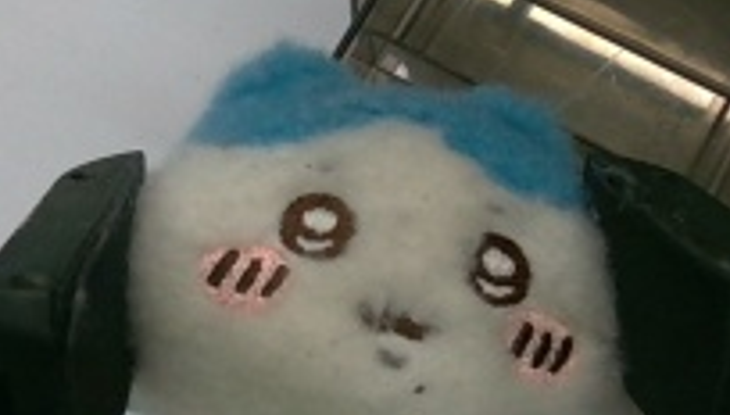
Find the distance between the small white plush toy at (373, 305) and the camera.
approximately 3.3 in

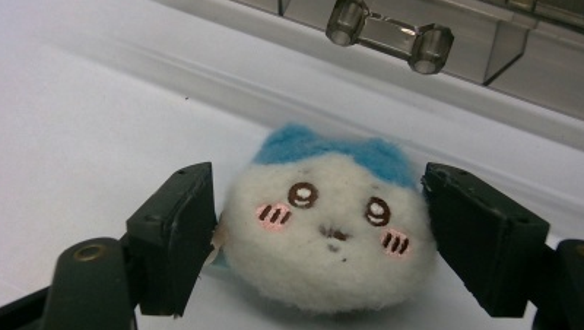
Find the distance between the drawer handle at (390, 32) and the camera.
approximately 3.5 in

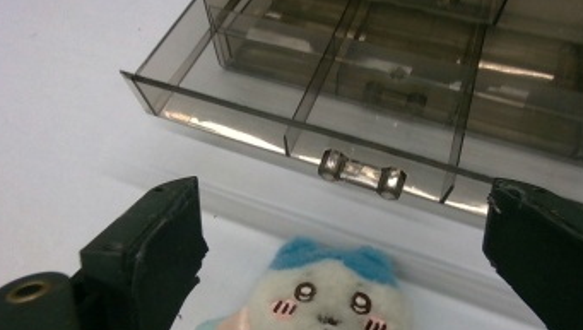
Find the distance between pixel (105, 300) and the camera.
approximately 2.6 in

